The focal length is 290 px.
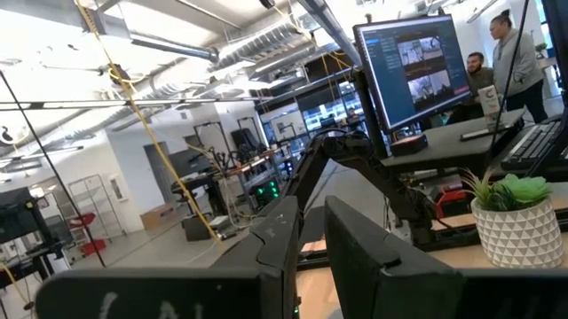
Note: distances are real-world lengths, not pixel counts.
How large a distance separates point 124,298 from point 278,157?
5793mm

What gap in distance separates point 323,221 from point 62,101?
403.1cm

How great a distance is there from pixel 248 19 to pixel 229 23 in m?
0.297

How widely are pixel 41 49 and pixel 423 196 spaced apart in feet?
12.610

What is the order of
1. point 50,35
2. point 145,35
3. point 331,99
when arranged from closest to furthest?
point 50,35
point 145,35
point 331,99

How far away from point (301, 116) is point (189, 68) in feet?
7.388

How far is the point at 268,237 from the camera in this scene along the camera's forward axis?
7.2 cm

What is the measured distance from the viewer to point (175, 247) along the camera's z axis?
4281 millimetres

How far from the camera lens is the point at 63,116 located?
483.5 cm

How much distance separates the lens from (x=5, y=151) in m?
4.372

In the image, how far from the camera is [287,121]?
5778 mm

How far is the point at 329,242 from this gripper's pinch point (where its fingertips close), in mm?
16

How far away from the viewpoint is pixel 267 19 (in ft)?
13.879

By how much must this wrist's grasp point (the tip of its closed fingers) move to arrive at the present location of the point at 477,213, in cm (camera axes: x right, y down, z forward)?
(38.5, 8.8, 48.1)

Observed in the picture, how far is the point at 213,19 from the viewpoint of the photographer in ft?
13.151

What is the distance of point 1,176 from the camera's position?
14.436 ft

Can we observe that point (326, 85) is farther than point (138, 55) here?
Yes

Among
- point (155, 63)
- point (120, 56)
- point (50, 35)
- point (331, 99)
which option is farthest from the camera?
point (331, 99)

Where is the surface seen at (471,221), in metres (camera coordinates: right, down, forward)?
(0.503, 0.159, 0.773)

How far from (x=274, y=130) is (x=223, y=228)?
91.35 inches

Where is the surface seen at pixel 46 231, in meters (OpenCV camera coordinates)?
(-2.049, 0.593, 2.426)

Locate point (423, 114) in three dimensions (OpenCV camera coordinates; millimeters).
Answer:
(572, -199, 1191)

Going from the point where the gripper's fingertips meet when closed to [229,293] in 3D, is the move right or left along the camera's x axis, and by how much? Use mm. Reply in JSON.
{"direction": "left", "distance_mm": 17}

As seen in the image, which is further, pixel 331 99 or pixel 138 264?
pixel 331 99

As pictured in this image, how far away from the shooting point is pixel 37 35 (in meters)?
2.647

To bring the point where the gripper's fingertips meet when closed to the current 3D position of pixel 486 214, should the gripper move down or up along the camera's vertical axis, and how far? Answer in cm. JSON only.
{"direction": "down", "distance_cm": 8.4}
